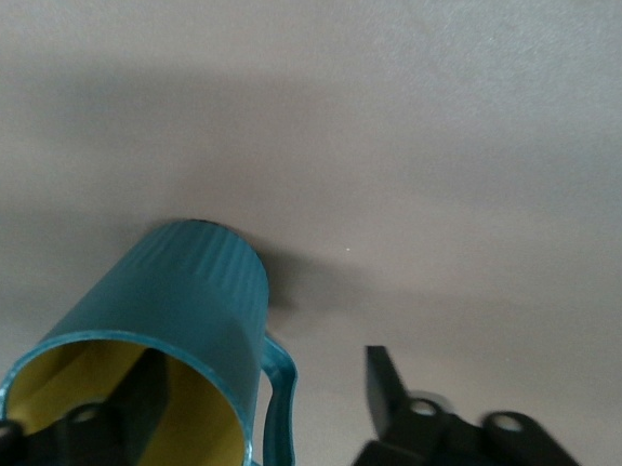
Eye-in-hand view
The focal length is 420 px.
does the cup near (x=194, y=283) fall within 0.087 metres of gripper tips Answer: yes
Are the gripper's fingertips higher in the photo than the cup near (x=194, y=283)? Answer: no
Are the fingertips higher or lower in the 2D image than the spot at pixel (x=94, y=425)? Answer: higher
